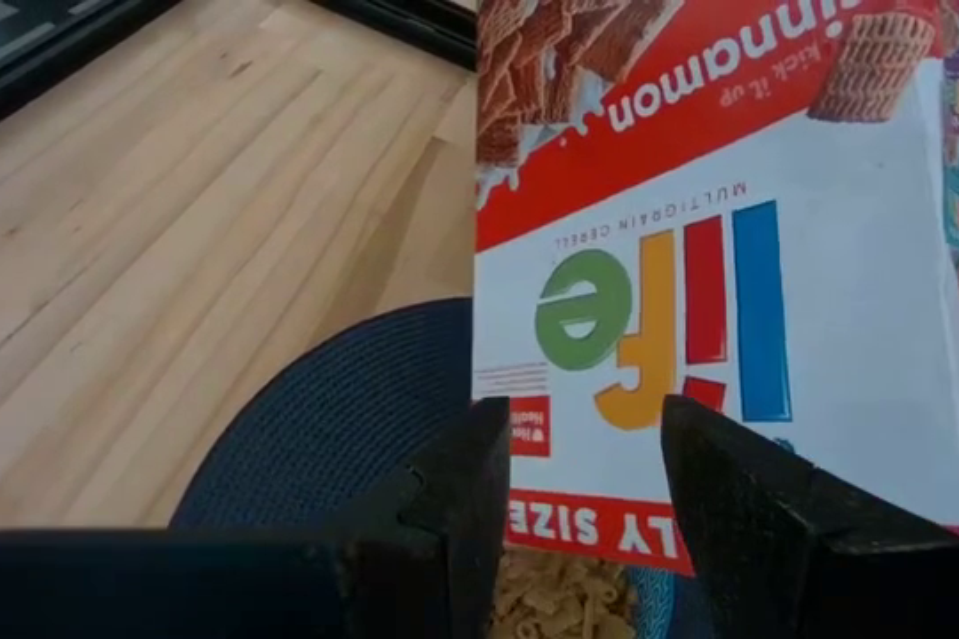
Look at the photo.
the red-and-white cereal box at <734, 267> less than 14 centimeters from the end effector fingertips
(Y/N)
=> Y.
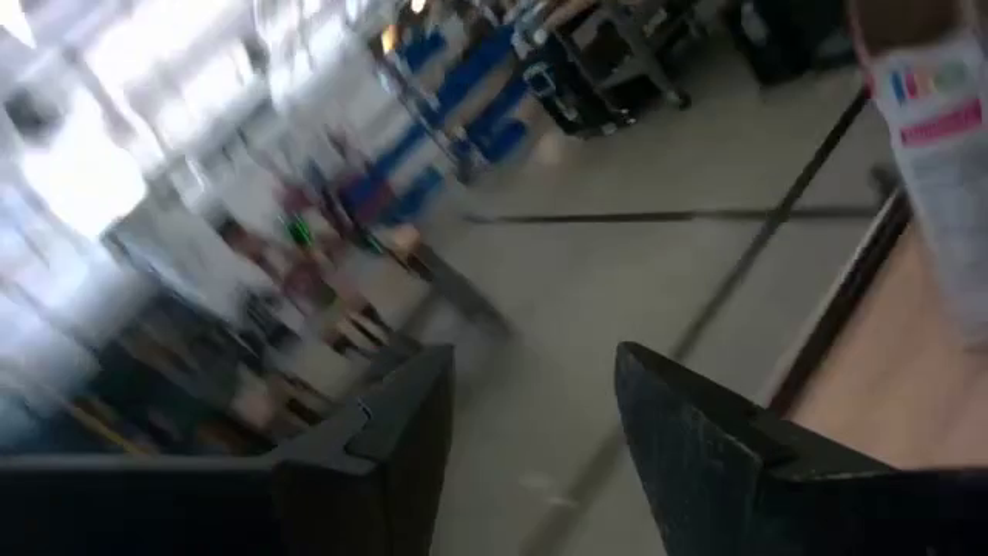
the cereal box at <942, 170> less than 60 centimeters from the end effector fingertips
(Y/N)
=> Y.
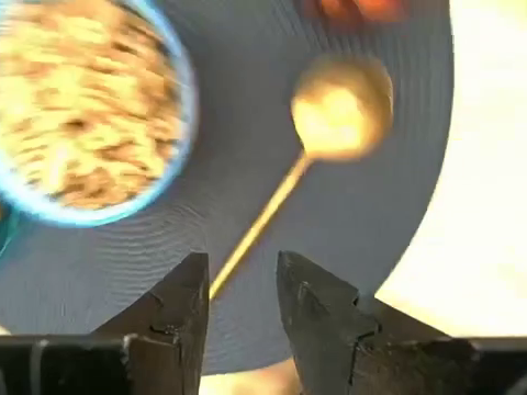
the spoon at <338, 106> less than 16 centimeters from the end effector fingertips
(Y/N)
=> Y.
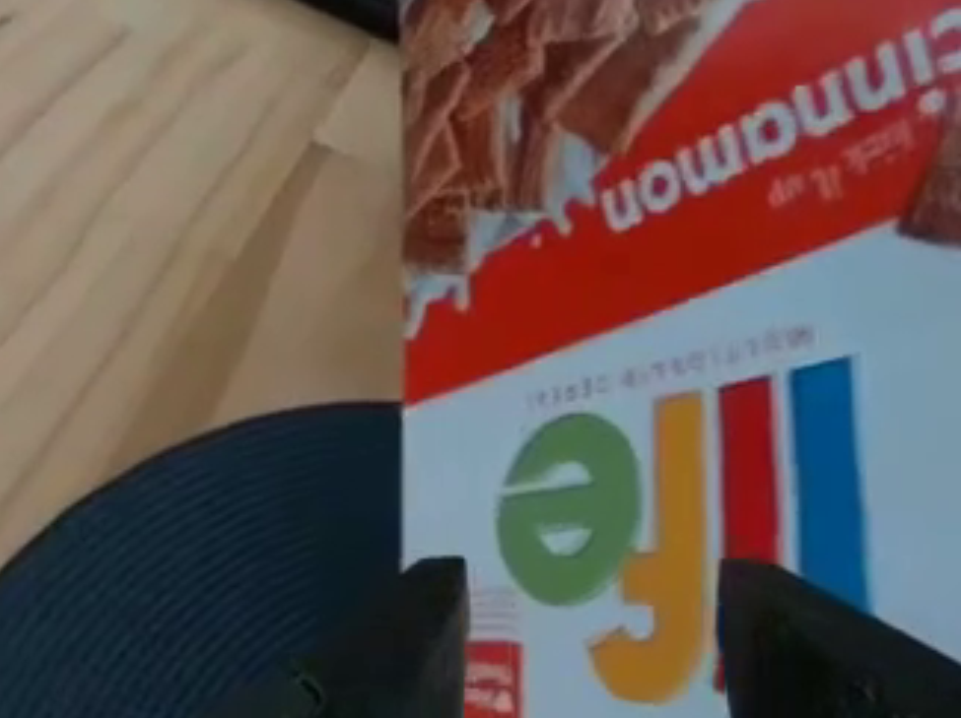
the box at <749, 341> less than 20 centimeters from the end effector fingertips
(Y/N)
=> Y.
